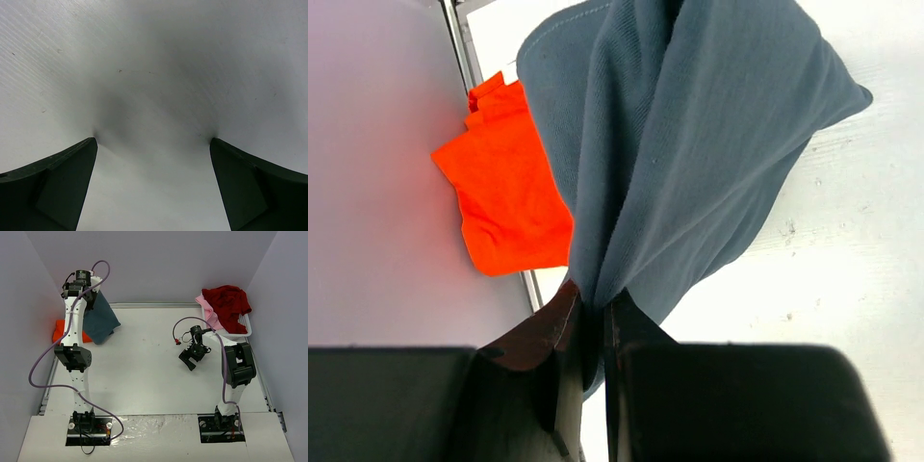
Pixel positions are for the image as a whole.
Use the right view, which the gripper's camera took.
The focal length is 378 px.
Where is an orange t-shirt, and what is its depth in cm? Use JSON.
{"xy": [511, 192], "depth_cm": 40.9}
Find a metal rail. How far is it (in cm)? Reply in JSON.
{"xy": [458, 40], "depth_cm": 43.7}
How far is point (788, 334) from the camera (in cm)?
36.9
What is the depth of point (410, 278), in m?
0.378
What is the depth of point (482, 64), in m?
0.416
